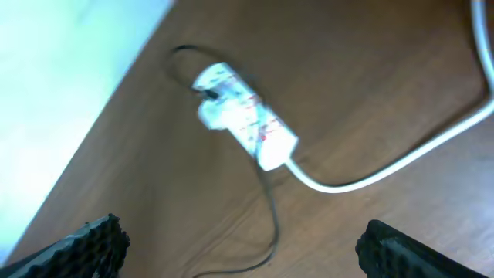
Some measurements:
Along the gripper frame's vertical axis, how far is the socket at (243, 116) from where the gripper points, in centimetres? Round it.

6 down

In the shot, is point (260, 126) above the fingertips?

yes

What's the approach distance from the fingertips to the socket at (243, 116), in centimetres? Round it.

31

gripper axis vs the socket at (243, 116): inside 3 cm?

no

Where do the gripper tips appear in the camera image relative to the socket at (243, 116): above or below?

below

